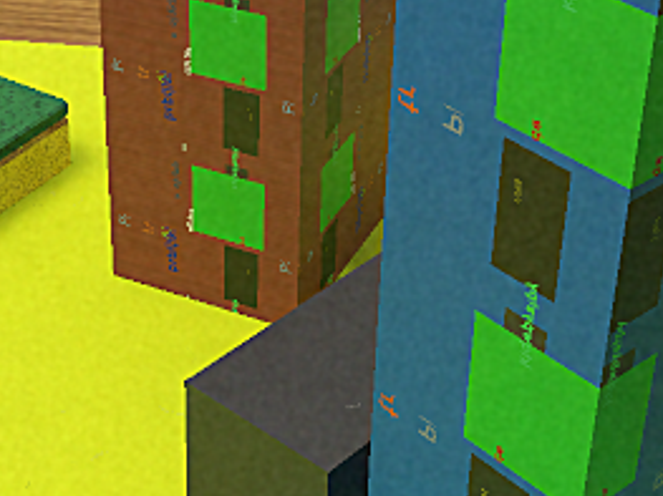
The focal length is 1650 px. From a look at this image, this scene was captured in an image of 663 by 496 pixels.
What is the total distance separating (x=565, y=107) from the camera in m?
0.284

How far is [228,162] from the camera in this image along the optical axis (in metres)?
0.473

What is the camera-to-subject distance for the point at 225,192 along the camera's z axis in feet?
1.571

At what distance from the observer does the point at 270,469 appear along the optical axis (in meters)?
0.392

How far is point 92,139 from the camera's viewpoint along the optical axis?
0.583 metres

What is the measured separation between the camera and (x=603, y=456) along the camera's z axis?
0.320m

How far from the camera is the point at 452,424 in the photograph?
34.4cm
